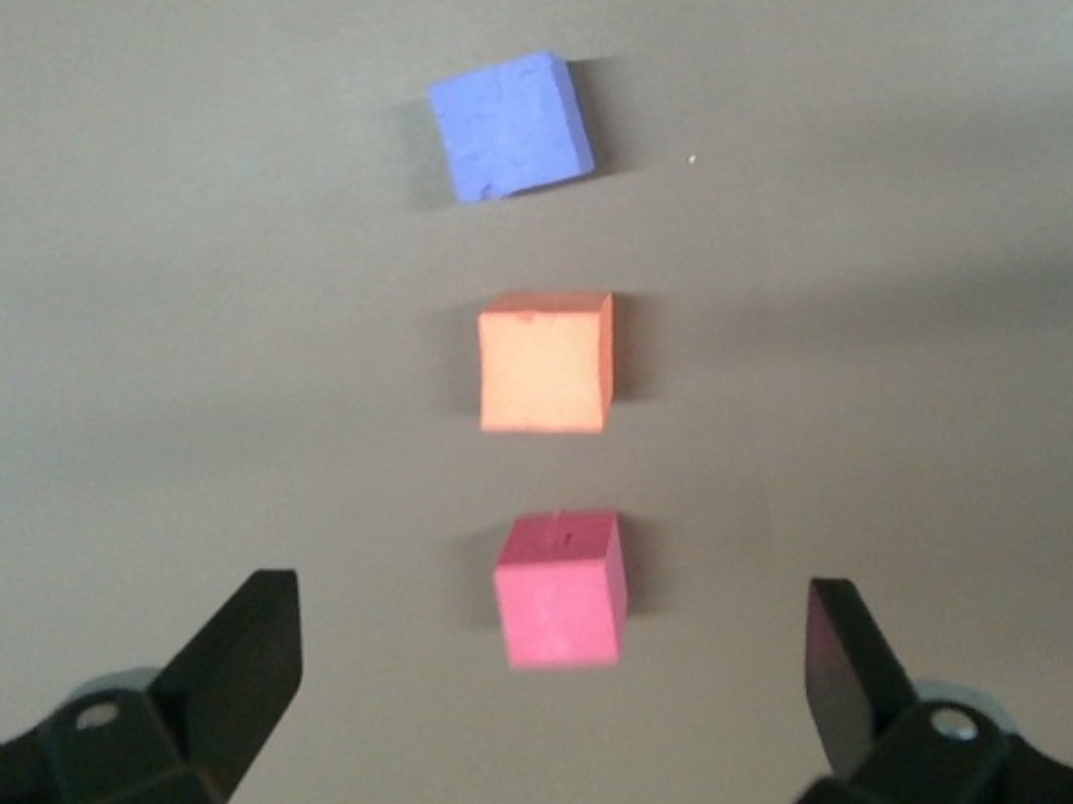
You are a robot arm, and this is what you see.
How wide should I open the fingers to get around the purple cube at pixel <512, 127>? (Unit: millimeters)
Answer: It measures about 68 millimeters.
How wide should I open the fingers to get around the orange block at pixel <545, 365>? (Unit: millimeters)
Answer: It measures about 67 millimeters.
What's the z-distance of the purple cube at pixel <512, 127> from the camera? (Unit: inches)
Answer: 16.0 inches.
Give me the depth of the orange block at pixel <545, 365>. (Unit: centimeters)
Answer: That's 42.8 centimeters.
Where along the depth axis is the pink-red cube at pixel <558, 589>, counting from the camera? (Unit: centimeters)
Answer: Its depth is about 45.0 centimeters.
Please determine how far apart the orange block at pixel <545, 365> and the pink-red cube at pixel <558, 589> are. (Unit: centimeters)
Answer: ~12.2 centimeters
